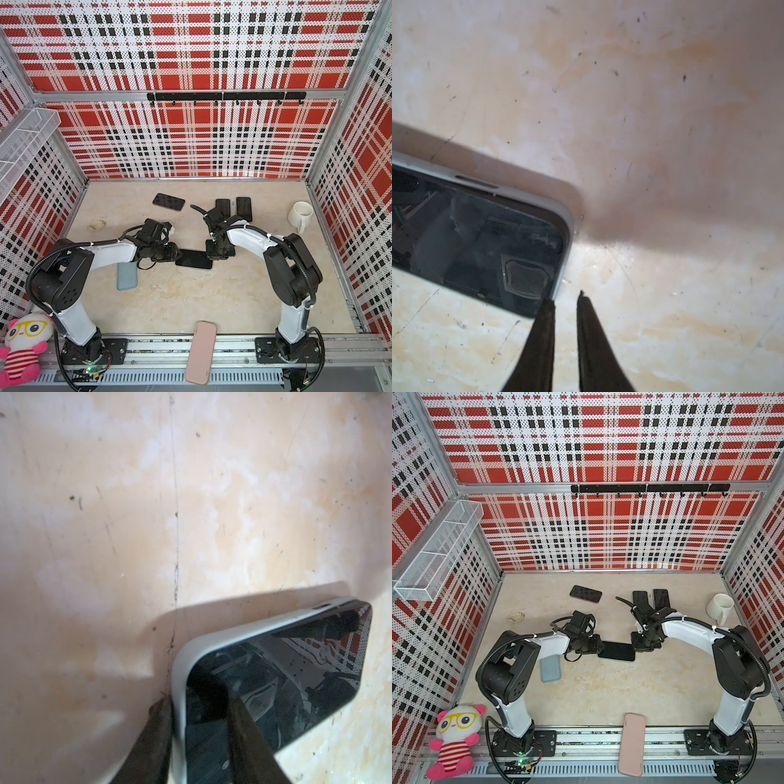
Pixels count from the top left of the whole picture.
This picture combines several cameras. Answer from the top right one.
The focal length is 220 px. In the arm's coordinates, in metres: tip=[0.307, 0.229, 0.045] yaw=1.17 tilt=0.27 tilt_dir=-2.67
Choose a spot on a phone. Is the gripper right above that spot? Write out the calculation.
Phone: pixel (450, 223)
Spot straight below the gripper: (574, 268)
Gap right in the picture ~ -0.066 m
Gap up in the picture ~ 0.025 m
Picture right, in the arm's axes = (cos(yaw), sin(yaw)) = (cos(1.17), sin(1.17)) = (0.390, 0.921)
Picture up, in the arm's axes = (-sin(yaw), cos(yaw)) = (-0.921, 0.390)
Move = gap right * picture right + gap up * picture up = -0.066 * (0.390, 0.921) + 0.025 * (-0.921, 0.390) = (-0.049, -0.051) m
Target = tip + move = (0.307, 0.229) + (-0.049, -0.051) = (0.258, 0.178) m
Length of the move = sqrt((-0.049)**2 + (-0.051)**2) = 0.071 m
Lined up (within 0.02 m)? 0.071 >= 0.02, so no
